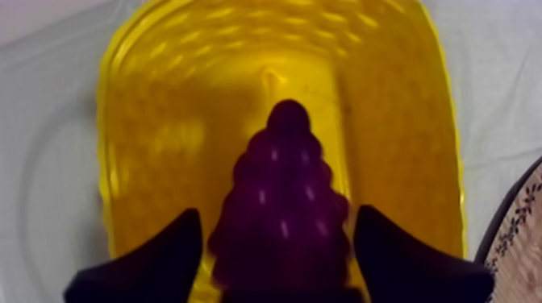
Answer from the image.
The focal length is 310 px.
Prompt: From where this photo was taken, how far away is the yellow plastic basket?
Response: Maybe 239 mm.

